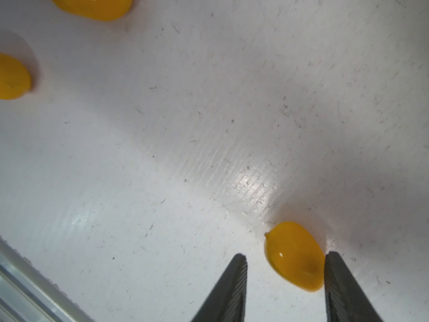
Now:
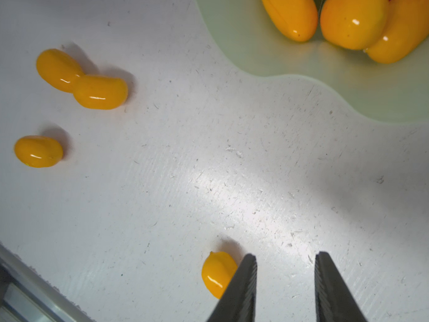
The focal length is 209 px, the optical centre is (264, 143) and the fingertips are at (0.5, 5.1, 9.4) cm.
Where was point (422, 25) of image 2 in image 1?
out of view
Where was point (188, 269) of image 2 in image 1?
[204, 265]
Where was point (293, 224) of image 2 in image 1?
[364, 232]
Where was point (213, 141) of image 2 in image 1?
[261, 96]
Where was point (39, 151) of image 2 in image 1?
out of view
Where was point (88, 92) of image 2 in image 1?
out of view
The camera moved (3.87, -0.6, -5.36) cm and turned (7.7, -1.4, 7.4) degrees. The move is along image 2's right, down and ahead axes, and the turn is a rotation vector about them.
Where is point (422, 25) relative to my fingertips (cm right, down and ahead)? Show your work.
In image 1: out of view, so can't triangulate
Depth by eye: about 10.0 cm
Right of the camera: about 7.6 cm
Down from the camera: about -5.3 cm
From the fingertips = (right, down, depth) - fingertips = (7.6, -5.3, 10.0) - (0.5, 5.1, 9.4) = (7.1, -10.4, 0.6) cm
Is that point where the fingertips would close? no
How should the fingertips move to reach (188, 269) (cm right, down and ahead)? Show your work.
In image 1: (204, 265)
Lens distortion: small
With the camera's turn undone = (204, 265) rotated by (-7.7, 1.4, -7.4) degrees = (223, 312)
Parallax in y = 312 - 269 = 43 px
Pixels from centre = 312 - 143 = 169 px
Depth = (focal length * move down - pixels from centre * move ahead) / parallax = (209 * (-0.6) - 169 * (-5.36)) / 43 = (-125.4 - (-905.84)) / 43 = 780.44 / 43 = 18.1 cm
Right of the camera: about -6.7 cm
Down from the camera: about 10.1 cm
From the fingertips = (right, down, depth) - fingertips = (-6.7, 10.1, 18.1) - (0.5, 5.1, 9.4) = (-7.2, 5.0, 8.7) cm
Is that point where the fingertips would close? no
